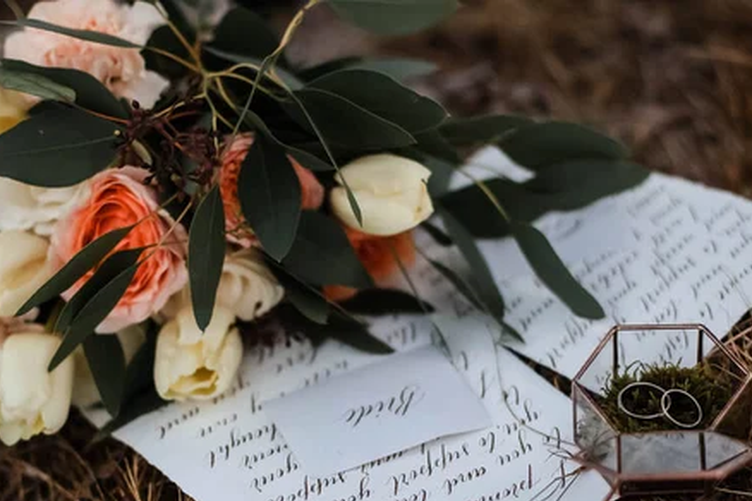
Q: Depth to the green leaf at (52, 148), please. (Unit: inches)
A: 24.4
Q: Check: the green moss nearer than 10 inches to camera?
A: No
Q: Given 43 inches, is the glass geometric box nearer the camera than that?
A: Yes
